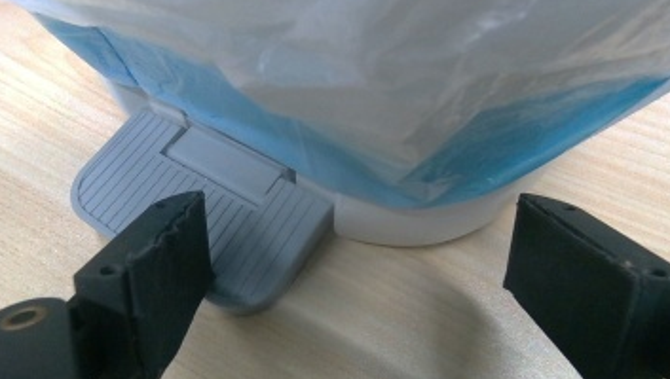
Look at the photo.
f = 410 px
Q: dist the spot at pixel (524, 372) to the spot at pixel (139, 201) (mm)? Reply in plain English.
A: Measured point to point, the spot at pixel (524, 372) and the spot at pixel (139, 201) are 105 millimeters apart.
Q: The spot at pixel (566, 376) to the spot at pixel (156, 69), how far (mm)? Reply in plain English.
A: Taking depth into account, the spot at pixel (566, 376) and the spot at pixel (156, 69) are 123 millimeters apart.
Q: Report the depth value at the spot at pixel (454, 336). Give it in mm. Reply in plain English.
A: The range from the camera to the spot at pixel (454, 336) is 111 millimeters.
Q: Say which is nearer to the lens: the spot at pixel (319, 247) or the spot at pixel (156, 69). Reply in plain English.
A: From the camera's viewpoint, the closer of the spot at pixel (319, 247) and the spot at pixel (156, 69) is the spot at pixel (156, 69).
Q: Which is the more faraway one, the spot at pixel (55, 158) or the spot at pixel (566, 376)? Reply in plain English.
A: Between the spot at pixel (55, 158) and the spot at pixel (566, 376), the more distant from the lens is the spot at pixel (55, 158).
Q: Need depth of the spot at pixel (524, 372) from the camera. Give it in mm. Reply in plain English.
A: The estimated depth of the spot at pixel (524, 372) from the camera is 107 millimeters.
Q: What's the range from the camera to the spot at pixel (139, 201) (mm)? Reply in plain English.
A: Seen from the camera, the spot at pixel (139, 201) lies at a depth of 95 millimeters.
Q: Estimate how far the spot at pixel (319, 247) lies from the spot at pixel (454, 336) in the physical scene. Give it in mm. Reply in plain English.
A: The spot at pixel (454, 336) and the spot at pixel (319, 247) are 44 millimeters apart.
